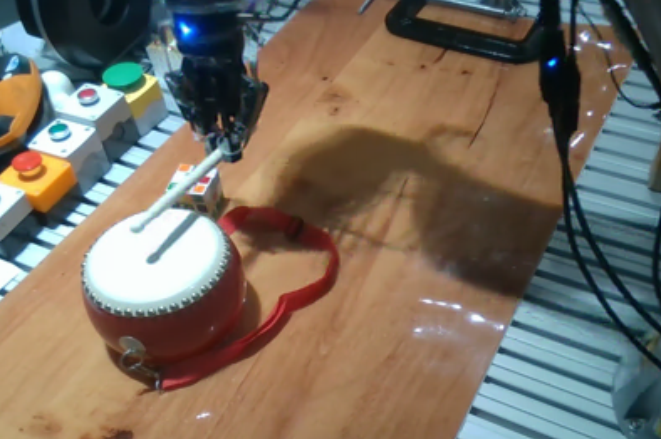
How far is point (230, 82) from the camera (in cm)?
86.6
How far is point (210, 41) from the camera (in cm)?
83.3
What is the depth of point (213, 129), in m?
0.928
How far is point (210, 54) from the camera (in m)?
0.839
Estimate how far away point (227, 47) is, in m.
0.843
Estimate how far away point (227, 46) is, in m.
0.843
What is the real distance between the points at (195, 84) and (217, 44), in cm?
6.6
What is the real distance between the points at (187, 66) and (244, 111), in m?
0.089
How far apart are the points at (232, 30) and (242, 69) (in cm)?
4.5
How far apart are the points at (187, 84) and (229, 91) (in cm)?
7.1
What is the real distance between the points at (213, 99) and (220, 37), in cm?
7.5
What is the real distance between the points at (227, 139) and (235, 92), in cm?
5.7
